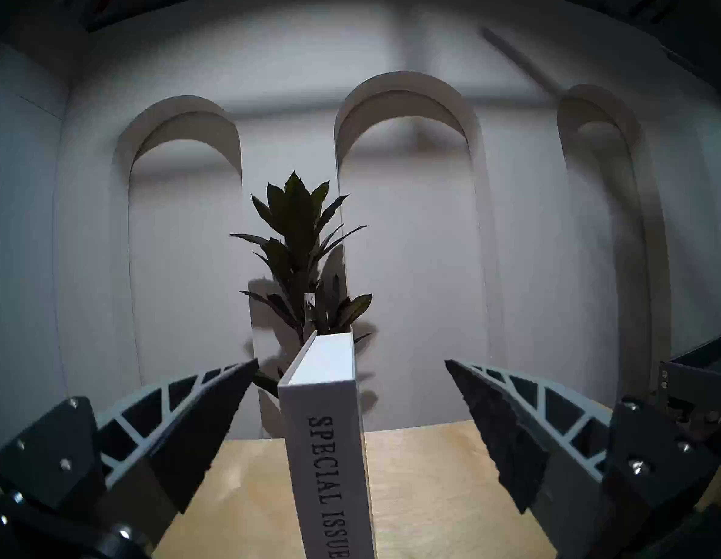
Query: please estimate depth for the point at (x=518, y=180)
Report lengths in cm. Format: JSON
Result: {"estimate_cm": 151.6}
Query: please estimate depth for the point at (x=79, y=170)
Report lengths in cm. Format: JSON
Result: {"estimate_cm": 140.8}
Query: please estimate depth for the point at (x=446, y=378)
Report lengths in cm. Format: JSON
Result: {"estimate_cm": 166.6}
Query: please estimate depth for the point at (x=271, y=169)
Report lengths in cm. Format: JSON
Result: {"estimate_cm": 146.6}
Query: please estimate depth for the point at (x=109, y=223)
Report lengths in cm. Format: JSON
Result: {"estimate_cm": 143.0}
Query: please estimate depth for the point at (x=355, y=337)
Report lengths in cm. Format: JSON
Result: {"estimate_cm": 166.1}
